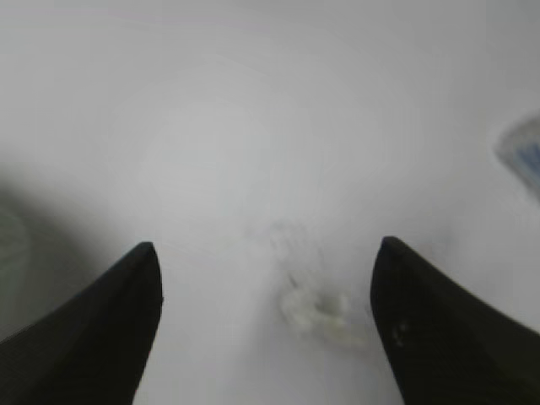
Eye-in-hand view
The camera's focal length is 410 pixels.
Tell me whether the spot at pixel (179,379) is closer to the camera than the spot at pixel (28,88).

Yes

I want to know how far the spot at pixel (63,220) is from the spot at pixel (179,379).

distance from the spot at pixel (63,220) to the spot at pixel (179,379) is roughly 14.2 cm

How far from the camera would you say the spot at pixel (427,26) is?

As far as I can tell, the spot at pixel (427,26) is 32.3 cm from the camera.

